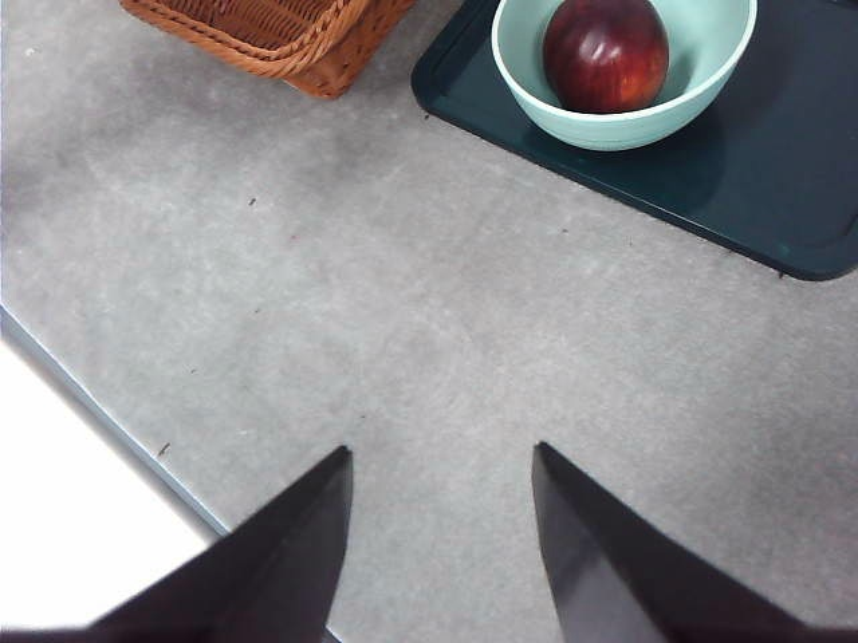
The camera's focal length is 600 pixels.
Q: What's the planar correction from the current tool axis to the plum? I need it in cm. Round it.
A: 8 cm right; 8 cm up
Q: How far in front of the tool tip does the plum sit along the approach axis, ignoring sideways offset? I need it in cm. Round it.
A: 20 cm
